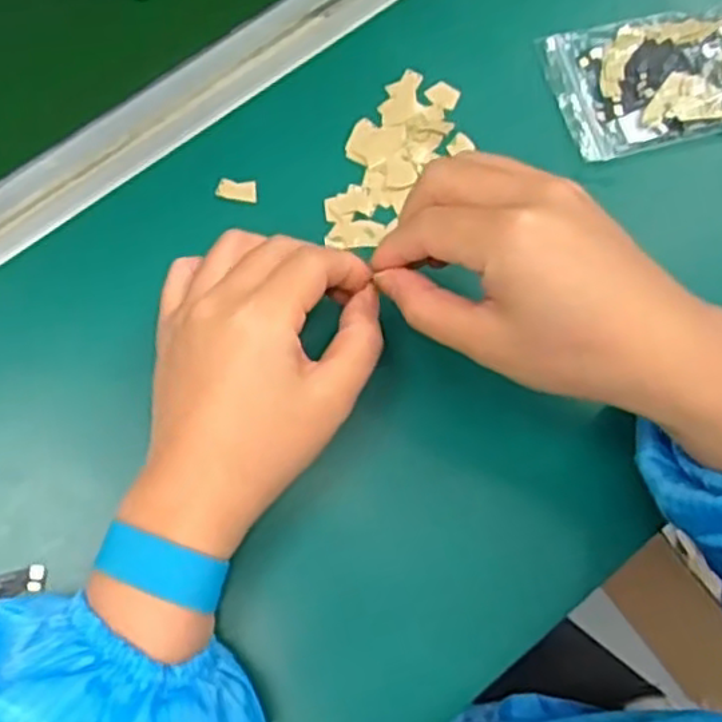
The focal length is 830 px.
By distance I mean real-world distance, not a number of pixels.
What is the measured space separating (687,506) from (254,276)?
197 millimetres

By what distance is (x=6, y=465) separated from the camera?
37.7 cm

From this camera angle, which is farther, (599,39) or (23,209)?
(599,39)

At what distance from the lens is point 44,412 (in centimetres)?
38.3

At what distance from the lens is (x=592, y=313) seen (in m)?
0.305

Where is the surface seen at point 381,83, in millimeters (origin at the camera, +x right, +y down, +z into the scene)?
(10, -149, 445)

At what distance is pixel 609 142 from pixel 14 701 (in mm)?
378

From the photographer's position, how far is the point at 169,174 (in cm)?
42.2

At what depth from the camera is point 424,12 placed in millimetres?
464

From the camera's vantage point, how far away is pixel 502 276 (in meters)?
0.306

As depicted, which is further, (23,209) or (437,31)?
(437,31)

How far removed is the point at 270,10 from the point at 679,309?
26.9 centimetres

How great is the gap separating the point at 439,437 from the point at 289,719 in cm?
14.7

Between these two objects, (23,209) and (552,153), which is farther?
(552,153)

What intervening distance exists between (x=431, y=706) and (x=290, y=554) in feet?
0.308

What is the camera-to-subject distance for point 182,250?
412 millimetres

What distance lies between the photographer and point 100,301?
39.7cm

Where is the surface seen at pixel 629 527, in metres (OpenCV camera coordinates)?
(0.123, 0.077, 0.400)

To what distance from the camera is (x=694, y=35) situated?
0.462 meters

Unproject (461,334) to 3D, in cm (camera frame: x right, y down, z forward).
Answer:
(3.9, -1.1, 33.1)

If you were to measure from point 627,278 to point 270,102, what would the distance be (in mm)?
218
